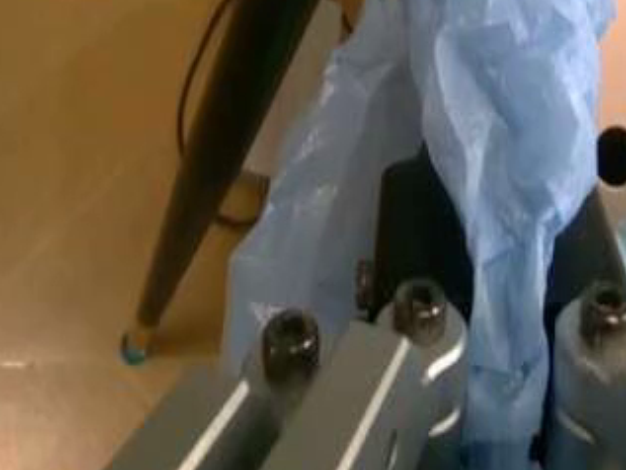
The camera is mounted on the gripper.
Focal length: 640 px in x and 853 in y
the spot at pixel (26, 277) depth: 82.4cm.
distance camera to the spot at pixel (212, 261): 88.9cm.
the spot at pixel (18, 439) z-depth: 78.3cm.
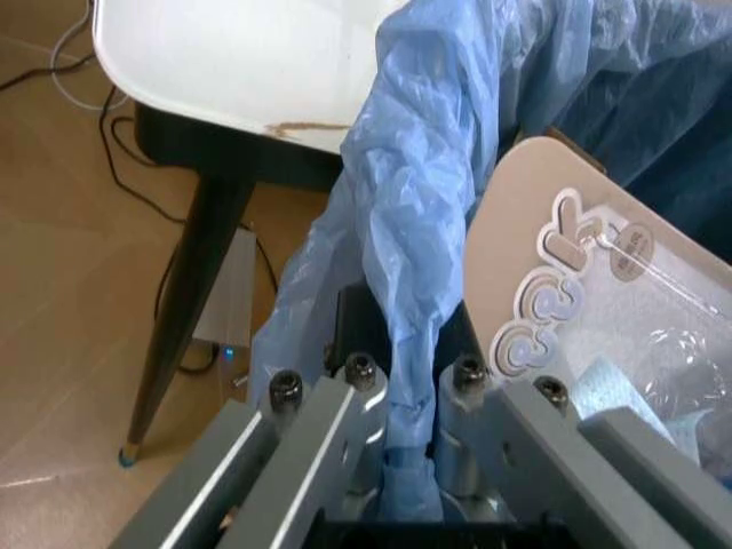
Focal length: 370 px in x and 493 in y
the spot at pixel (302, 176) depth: 24.0cm.
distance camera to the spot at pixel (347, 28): 26.5cm.
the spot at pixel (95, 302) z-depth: 78.7cm.
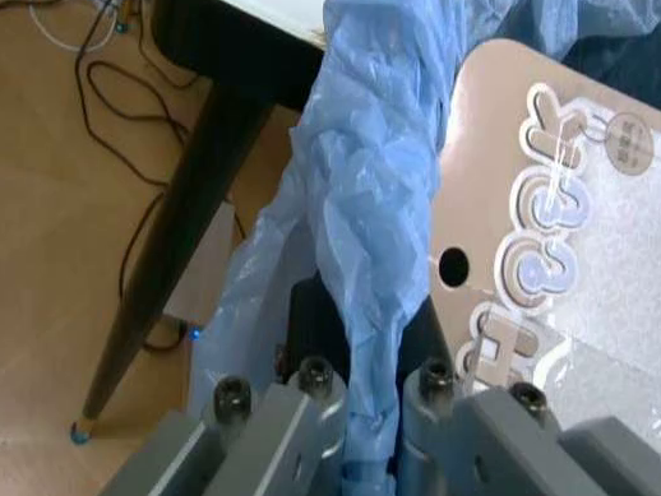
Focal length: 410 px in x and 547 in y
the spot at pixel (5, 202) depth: 76.4cm.
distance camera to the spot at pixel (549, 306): 12.0cm.
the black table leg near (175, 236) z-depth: 38.4cm.
